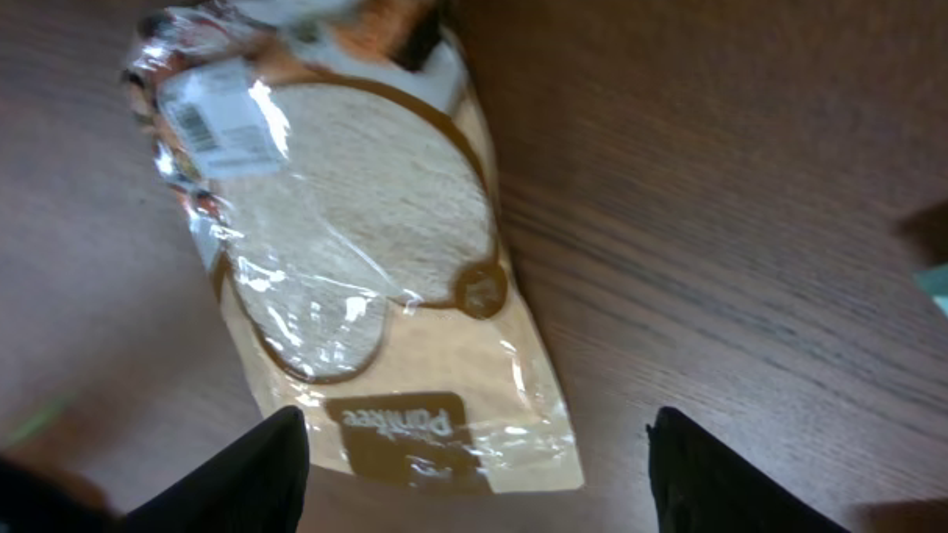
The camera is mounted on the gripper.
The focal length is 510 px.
distance from fingertips to the packet near column 388, row 336 - 12.5 cm
